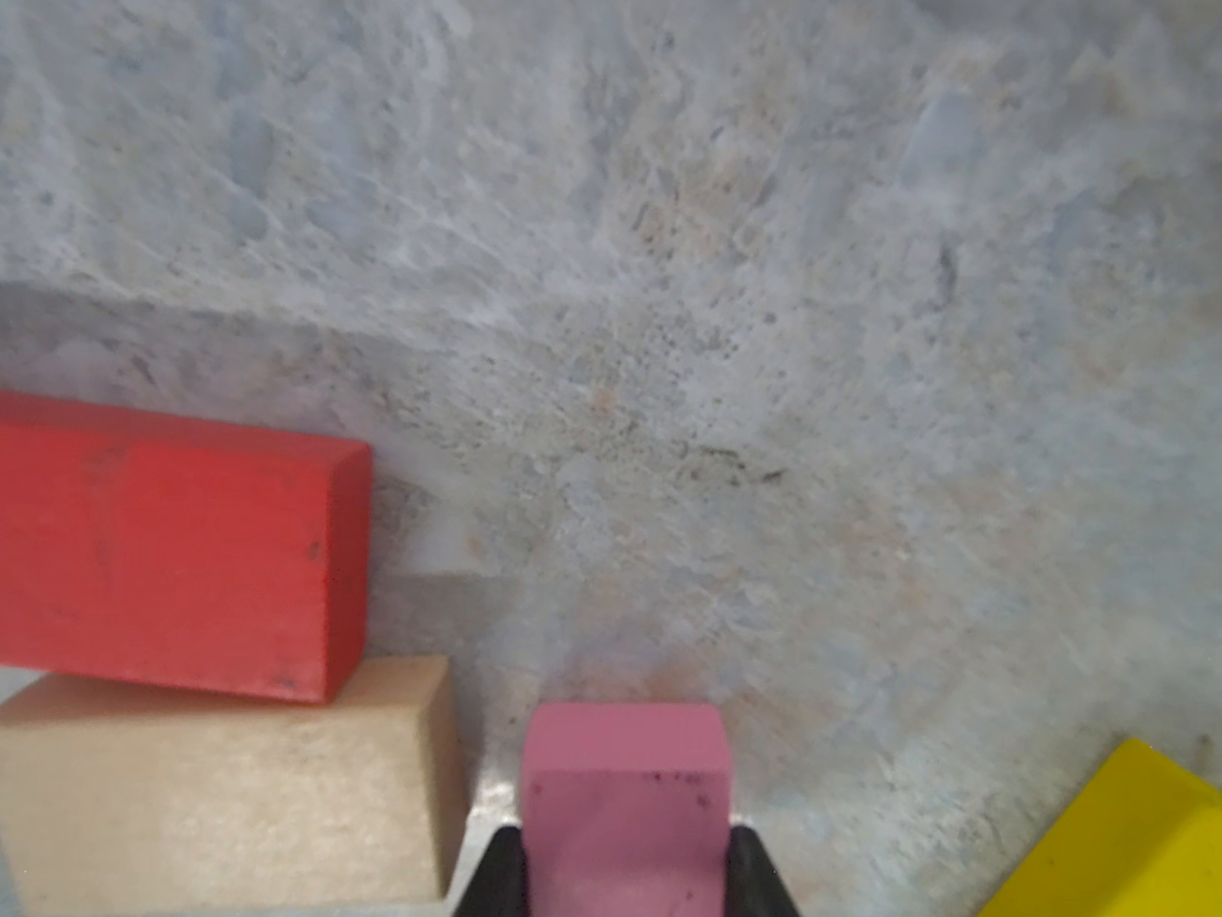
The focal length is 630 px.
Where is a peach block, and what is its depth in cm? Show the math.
Position in the image: (217, 795)
Endpoints: (215, 694), (227, 909)
Size in the image = √((227 − 215)² + (909 − 694)²) = 215 px
True size ≈ 3.1 cm
Depth = focal length × true size / size in the image = 630 × 3.1 / 215 = 9.1 cm
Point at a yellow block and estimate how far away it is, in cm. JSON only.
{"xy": [1127, 913], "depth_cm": 9.4}
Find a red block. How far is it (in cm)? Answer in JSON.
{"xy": [80, 531], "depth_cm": 7.8}
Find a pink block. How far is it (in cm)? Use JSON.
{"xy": [622, 875], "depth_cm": 8.8}
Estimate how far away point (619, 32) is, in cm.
7.8
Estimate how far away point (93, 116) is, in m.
0.08
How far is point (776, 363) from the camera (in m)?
0.09
